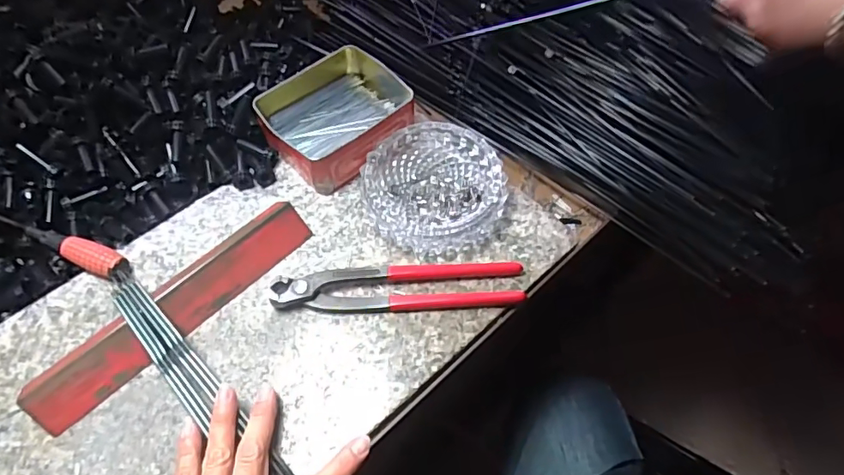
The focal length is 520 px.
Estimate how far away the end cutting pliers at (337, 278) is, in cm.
41.4
